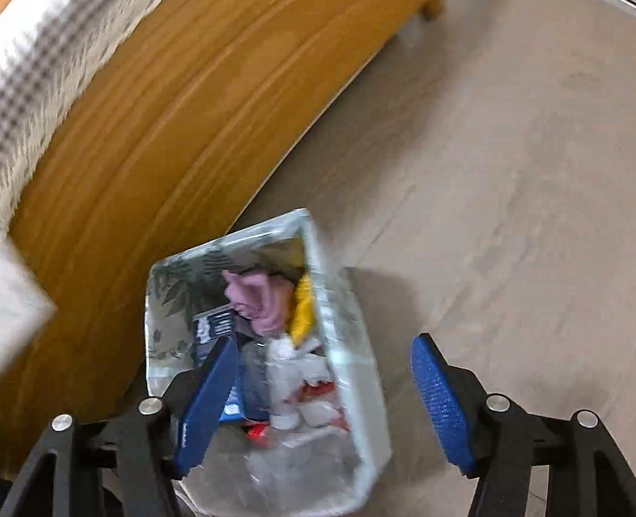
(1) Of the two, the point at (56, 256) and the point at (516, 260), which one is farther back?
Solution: point at (516, 260)
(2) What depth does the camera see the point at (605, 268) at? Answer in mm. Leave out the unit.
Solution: 322
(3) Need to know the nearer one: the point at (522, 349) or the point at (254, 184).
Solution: point at (522, 349)
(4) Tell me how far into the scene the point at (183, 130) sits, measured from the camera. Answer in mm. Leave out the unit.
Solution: 327
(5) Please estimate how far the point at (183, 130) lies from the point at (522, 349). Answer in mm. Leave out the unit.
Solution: 483
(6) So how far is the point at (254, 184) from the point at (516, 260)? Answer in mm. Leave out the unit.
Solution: 389
